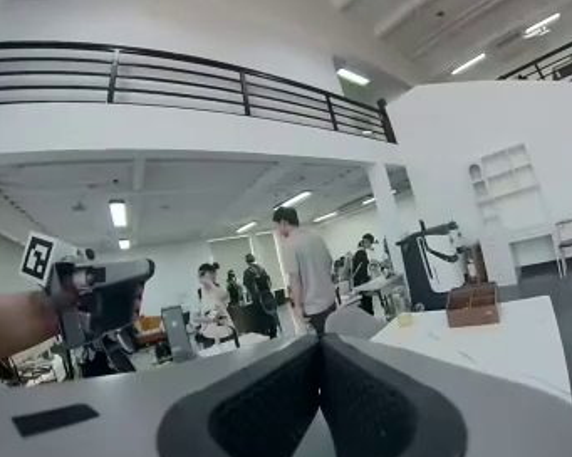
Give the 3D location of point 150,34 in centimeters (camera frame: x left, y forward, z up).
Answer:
(173.4, 246.8, 229.1)

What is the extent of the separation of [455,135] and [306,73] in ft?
8.791

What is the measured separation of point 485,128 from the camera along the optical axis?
2.938 m

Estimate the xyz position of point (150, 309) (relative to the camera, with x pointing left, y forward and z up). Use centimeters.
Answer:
(336.5, 591.6, -200.6)

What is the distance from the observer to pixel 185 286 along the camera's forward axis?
249.96 inches

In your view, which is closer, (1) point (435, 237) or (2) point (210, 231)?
(1) point (435, 237)

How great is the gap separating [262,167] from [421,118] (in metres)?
2.914

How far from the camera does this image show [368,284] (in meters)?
3.524

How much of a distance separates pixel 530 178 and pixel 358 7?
17.122 ft

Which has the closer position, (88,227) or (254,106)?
(254,106)

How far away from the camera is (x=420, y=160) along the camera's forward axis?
13.015 ft

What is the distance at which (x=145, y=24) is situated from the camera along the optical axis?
7.994 ft

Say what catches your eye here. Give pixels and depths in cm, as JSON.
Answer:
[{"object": "table", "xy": [497, 350], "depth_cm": 54.7}, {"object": "box", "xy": [473, 304], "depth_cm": 77.7}]

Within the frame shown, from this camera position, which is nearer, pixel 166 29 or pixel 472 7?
pixel 166 29

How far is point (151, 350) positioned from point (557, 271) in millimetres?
7070

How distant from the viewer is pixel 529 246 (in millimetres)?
2705

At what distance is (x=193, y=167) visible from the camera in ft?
10.434

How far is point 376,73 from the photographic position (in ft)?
16.819
